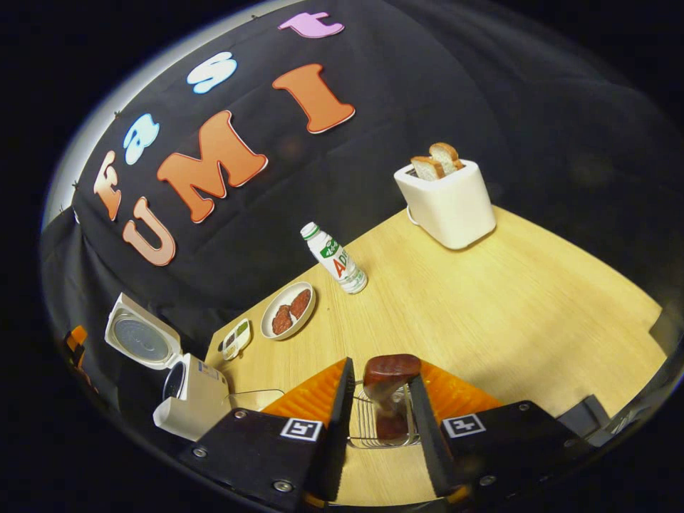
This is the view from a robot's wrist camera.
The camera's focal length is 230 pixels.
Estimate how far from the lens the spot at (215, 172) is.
About 24.3 in.

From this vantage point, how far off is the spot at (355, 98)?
About 21.6 in.

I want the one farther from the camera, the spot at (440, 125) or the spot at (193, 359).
The spot at (440, 125).

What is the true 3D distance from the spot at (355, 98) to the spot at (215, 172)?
About 20.2 in.

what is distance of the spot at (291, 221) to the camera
About 29.7 in.

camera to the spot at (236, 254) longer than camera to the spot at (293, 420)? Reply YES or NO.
YES.

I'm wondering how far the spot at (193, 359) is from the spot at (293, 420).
About 23.0 in.

